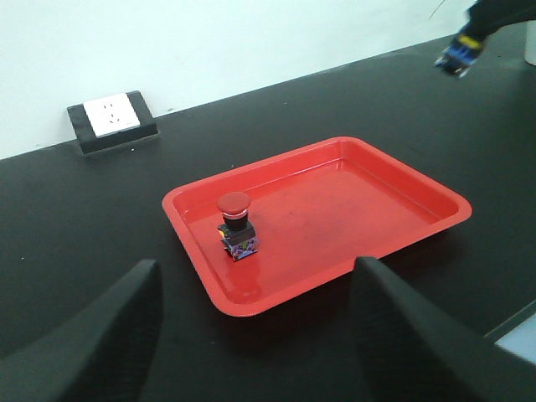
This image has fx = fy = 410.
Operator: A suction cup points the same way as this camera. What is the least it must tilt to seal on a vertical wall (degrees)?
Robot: 35
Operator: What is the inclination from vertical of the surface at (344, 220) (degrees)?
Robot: 89
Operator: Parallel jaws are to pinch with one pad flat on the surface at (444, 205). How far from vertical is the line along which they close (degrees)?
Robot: 71
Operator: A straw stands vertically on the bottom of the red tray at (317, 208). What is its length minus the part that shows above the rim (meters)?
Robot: 0.03
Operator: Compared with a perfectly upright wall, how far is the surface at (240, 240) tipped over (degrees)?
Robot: 4
